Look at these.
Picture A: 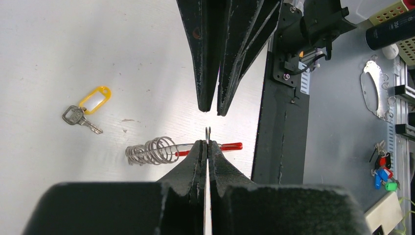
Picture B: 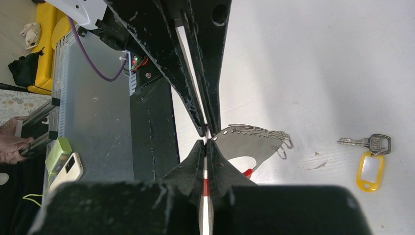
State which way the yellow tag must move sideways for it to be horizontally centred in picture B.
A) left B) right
A
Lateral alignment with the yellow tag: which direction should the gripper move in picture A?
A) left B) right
A
